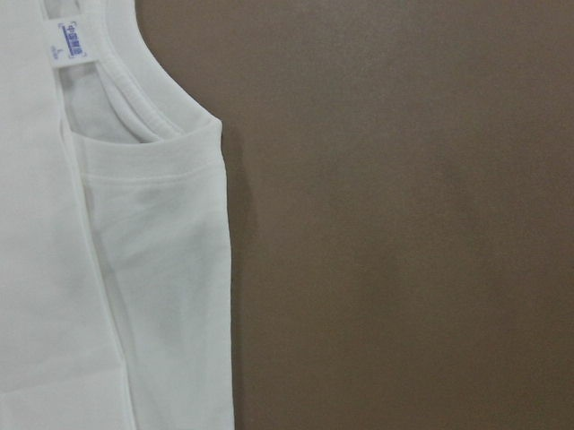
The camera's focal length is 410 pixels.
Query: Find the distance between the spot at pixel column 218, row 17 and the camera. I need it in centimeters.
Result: 23.8
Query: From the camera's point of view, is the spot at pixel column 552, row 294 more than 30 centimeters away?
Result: No
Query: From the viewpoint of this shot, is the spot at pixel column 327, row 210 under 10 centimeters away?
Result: No
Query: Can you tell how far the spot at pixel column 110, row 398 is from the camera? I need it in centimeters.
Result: 19.7
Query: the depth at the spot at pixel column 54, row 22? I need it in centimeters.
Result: 23.9
